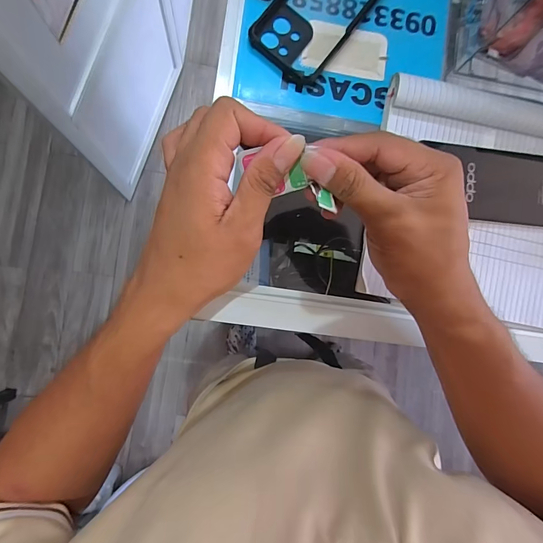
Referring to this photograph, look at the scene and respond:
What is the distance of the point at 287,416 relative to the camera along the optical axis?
26.8 cm

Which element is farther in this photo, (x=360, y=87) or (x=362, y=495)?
(x=360, y=87)

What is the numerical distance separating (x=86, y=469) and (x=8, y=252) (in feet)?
4.253

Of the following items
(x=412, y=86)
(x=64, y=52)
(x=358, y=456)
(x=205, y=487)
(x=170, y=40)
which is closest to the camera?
(x=205, y=487)

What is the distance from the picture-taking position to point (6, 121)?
127.6cm

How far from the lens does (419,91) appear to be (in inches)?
12.99

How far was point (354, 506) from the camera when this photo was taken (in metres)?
0.187

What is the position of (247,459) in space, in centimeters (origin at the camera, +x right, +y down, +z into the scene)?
(-1.5, 12.0, 21.9)

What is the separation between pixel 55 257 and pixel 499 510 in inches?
56.92

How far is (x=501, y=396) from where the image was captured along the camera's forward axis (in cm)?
25.3

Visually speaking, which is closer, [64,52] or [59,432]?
[59,432]

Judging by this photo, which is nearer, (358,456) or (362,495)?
(362,495)

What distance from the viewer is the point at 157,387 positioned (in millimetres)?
1277

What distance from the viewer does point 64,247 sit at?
128.9cm

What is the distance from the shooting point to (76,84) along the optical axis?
0.766 meters

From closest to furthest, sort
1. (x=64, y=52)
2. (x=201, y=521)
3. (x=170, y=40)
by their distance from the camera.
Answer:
1. (x=201, y=521)
2. (x=64, y=52)
3. (x=170, y=40)

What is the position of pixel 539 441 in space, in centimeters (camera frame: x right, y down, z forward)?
(19.6, 12.5, 25.6)

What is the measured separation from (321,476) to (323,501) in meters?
0.017

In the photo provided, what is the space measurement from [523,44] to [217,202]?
340 mm

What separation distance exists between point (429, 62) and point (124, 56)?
34.19 inches

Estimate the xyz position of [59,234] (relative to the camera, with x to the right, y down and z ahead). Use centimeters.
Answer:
(-79.9, -13.6, 128.3)

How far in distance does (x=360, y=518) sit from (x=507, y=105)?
370mm

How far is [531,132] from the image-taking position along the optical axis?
0.348 meters
